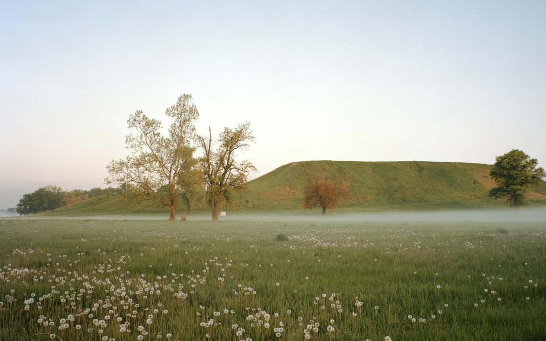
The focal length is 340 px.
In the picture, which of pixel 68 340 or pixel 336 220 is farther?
pixel 336 220

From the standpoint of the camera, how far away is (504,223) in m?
37.0

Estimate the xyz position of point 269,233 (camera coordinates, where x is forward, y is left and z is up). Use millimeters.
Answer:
(21148, 147, -3842)

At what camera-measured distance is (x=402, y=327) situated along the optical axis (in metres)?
4.40

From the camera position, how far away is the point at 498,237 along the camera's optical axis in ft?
53.5

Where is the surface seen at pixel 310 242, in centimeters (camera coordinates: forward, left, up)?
(1504, -169, -316)

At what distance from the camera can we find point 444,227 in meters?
27.1

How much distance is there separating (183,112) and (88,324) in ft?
157

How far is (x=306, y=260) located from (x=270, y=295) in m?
4.13

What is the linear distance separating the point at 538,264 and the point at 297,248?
7.44 m

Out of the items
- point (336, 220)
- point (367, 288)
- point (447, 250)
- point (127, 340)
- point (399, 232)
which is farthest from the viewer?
point (336, 220)

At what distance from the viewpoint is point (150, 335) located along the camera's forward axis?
438 centimetres

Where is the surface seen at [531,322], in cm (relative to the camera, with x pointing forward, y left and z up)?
(438, -348, -205)

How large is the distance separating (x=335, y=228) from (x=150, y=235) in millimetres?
15198

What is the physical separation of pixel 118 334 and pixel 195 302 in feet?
4.99

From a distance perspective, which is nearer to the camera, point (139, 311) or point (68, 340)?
point (68, 340)

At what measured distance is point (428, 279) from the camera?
24.2 ft

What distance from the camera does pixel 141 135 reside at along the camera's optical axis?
49.2m

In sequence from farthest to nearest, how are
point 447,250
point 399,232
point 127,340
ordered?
point 399,232
point 447,250
point 127,340

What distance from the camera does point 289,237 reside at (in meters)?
17.6

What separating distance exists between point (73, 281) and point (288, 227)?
2238 cm

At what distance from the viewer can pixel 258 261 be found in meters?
9.99

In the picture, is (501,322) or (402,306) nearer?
(501,322)
